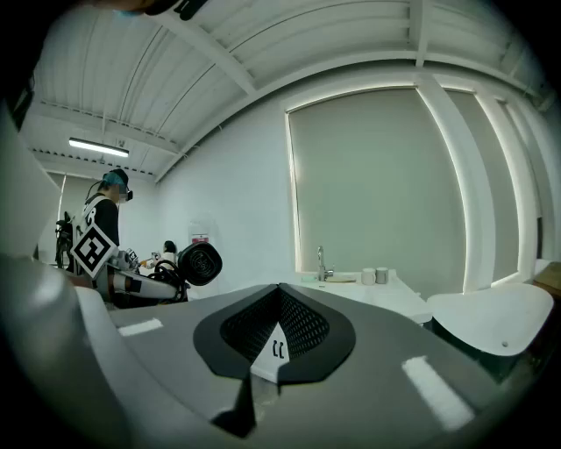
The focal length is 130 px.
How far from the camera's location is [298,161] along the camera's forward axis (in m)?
1.20

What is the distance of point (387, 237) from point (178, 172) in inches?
142.00

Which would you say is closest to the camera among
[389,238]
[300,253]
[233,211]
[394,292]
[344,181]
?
[394,292]

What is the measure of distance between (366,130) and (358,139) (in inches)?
5.04

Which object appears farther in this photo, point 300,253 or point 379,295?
point 300,253

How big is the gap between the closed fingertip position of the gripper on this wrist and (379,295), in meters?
0.74

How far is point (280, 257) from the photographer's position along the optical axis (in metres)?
1.07

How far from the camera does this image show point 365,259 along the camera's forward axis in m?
0.89

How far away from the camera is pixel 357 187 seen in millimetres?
944

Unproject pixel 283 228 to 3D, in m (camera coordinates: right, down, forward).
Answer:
(0.017, 0.054, 1.076)

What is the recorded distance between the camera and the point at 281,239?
107.6 cm

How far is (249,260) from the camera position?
1.23m

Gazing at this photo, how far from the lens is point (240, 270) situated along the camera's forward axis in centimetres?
127.7

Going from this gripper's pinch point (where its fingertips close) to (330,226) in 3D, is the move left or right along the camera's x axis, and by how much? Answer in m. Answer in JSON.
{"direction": "right", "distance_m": 0.399}

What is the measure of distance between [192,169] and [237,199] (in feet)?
4.78

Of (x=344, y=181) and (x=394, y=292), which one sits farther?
(x=344, y=181)

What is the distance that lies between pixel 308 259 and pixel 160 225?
12.541ft

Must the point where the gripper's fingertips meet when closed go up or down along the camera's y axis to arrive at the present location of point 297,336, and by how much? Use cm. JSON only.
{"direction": "down", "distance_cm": 2.5}

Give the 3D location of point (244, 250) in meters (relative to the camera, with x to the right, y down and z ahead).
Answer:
(-0.358, 0.281, 1.262)

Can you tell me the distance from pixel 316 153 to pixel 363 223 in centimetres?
72.4

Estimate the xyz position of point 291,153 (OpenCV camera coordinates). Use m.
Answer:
(0.098, -0.667, 1.216)

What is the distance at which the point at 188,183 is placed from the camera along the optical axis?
2005mm

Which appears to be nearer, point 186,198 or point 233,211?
point 233,211

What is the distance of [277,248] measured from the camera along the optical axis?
3.578ft

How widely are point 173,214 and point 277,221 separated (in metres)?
2.47

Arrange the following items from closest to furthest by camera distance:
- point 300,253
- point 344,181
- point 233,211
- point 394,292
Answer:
point 394,292 → point 344,181 → point 300,253 → point 233,211

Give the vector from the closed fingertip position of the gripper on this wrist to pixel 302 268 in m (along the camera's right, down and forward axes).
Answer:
(0.194, 0.358, 1.010)
